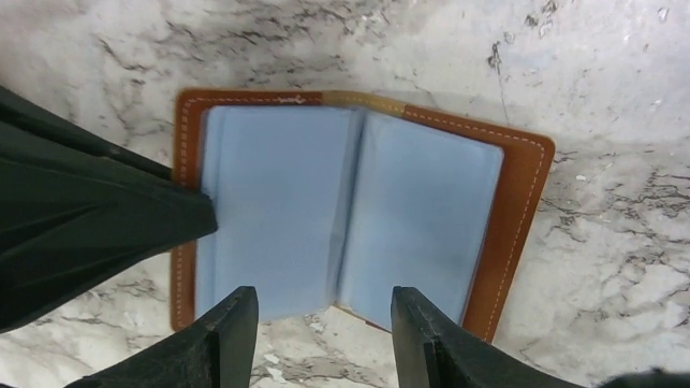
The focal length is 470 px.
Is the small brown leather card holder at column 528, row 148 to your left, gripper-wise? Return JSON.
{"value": false}
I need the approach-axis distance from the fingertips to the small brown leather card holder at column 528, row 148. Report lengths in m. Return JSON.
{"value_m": 0.062}
